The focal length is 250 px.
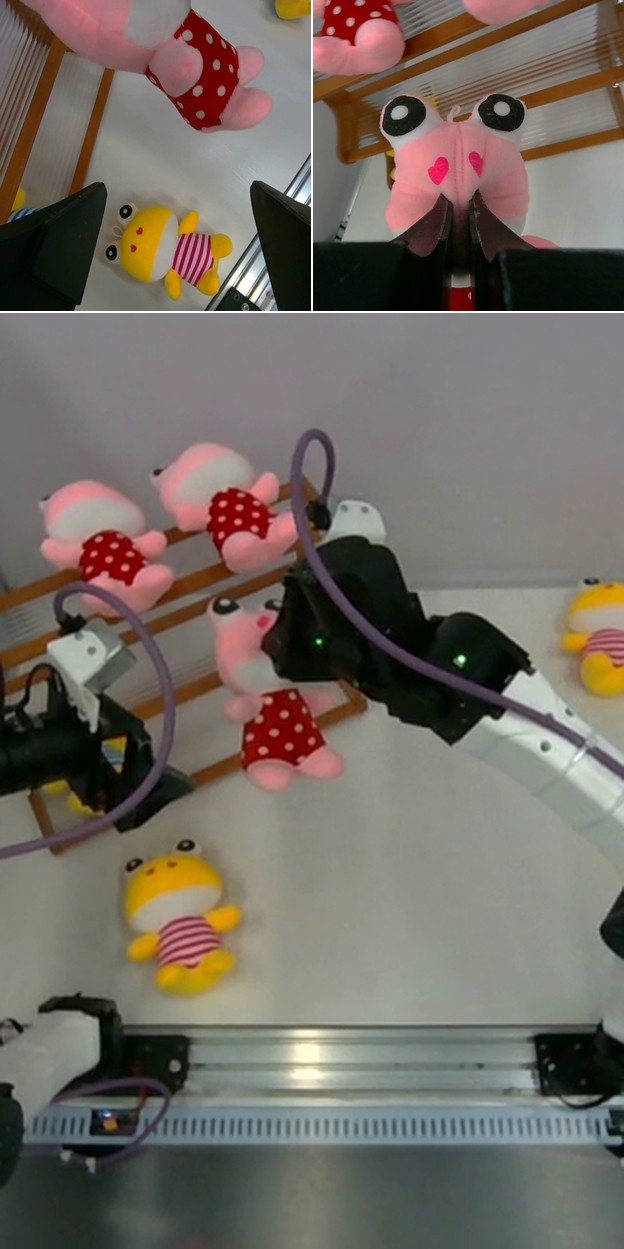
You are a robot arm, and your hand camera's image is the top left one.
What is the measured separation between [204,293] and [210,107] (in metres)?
0.32

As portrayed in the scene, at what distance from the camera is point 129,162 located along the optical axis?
0.51 m

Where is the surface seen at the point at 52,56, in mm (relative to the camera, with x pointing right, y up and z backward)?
(-156, 150, -396)

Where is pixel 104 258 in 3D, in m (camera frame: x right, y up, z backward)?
(-0.092, -0.187, -0.467)

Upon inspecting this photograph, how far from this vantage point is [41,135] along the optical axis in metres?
0.53

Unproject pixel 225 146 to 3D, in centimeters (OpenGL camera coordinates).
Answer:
(14.5, 1.8, -51.9)

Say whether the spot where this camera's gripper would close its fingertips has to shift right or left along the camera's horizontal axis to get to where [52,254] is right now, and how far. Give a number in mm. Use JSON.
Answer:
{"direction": "left", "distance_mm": 49}

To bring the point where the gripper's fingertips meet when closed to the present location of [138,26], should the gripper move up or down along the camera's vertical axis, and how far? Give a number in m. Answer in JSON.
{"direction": "up", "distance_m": 0.105}

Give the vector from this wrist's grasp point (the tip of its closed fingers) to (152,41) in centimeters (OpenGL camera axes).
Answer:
(-1.5, 9.8, -2.6)

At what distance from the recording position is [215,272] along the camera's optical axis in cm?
39.3

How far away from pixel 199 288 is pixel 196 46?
36.5 centimetres

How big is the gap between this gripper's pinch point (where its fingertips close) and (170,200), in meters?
0.35

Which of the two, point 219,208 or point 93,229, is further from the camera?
point 219,208

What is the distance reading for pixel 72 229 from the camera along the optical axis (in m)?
0.11

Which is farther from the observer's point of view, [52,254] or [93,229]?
[93,229]

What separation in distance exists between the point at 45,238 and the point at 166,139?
0.45 m

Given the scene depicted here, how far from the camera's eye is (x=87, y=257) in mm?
124

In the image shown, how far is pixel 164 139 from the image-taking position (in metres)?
0.52

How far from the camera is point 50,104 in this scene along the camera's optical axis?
0.54m

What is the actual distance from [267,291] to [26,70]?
65.4cm

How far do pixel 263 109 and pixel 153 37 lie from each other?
3.85 inches

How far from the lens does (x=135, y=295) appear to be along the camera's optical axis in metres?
0.45

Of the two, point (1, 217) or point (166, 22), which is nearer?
point (166, 22)

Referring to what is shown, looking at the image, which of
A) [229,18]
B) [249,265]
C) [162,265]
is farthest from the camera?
[229,18]

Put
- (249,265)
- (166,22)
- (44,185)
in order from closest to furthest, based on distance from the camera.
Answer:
(166,22) < (249,265) < (44,185)

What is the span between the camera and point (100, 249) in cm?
47.1

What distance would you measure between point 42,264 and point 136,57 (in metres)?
0.14
